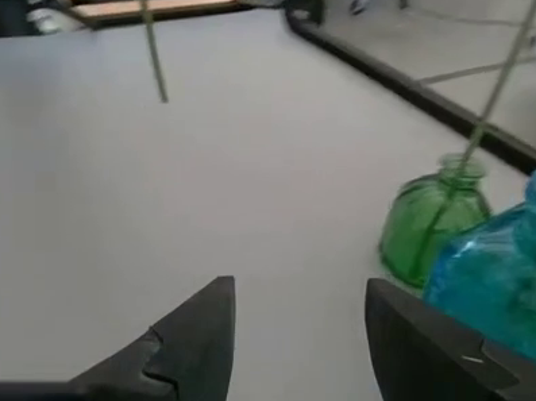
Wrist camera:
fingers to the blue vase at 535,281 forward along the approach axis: 5.3 centimetres
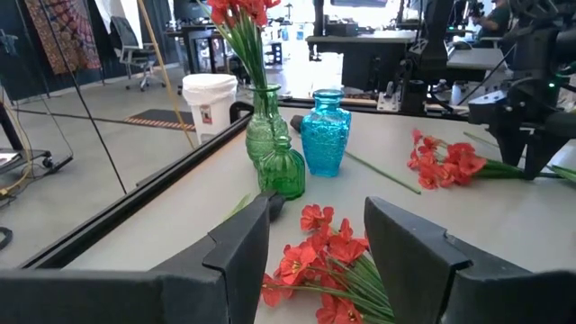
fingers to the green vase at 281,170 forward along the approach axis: 27.2 centimetres
